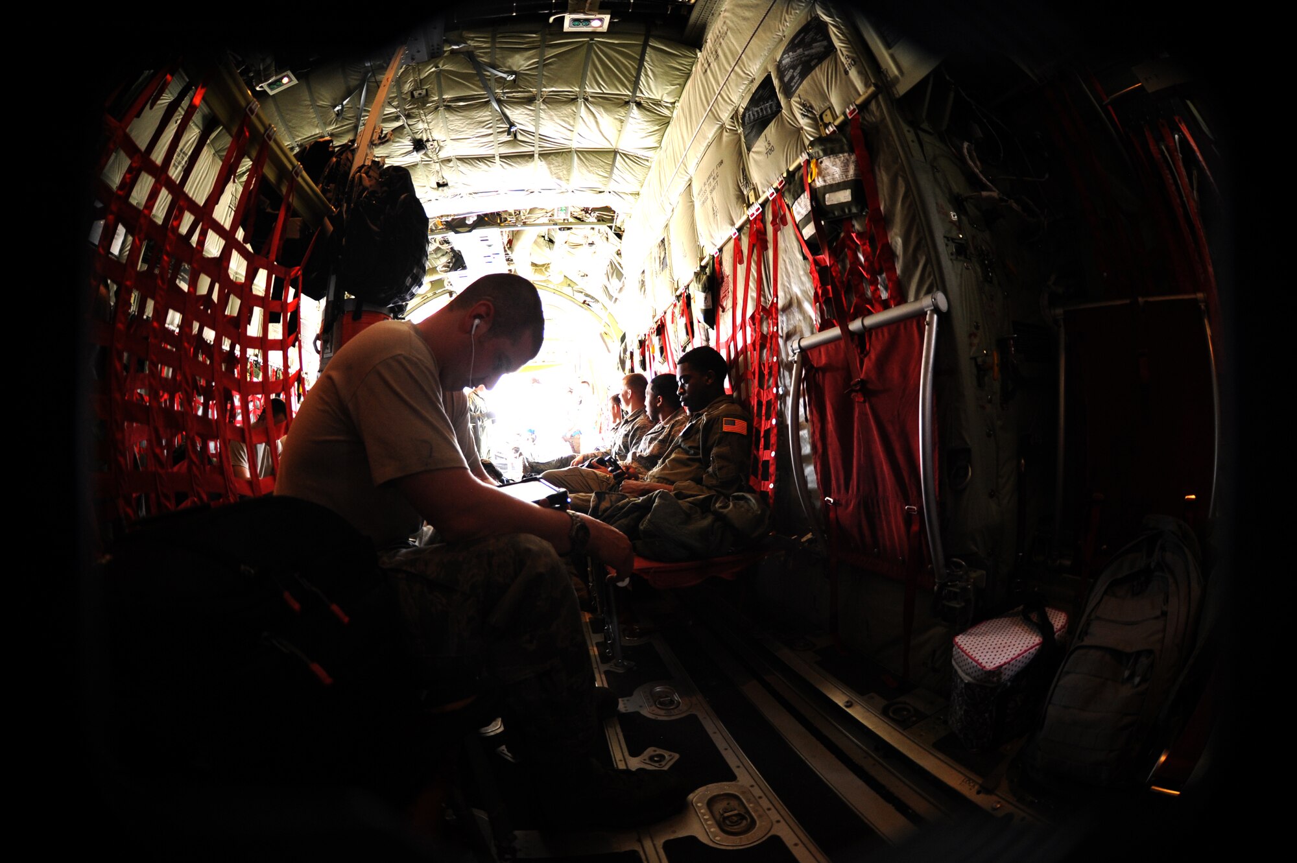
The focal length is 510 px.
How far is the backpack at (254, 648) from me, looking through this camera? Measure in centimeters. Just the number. 70.3
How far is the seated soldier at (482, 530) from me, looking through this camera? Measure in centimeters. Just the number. 96.9
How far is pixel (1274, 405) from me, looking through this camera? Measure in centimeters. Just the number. 67.6
